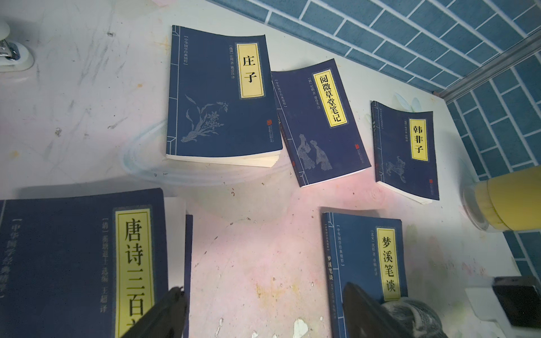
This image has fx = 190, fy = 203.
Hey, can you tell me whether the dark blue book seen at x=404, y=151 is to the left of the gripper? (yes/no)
No.
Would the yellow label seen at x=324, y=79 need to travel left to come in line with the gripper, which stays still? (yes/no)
Yes.
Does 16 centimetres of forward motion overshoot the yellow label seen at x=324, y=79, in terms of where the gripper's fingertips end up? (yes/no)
No.
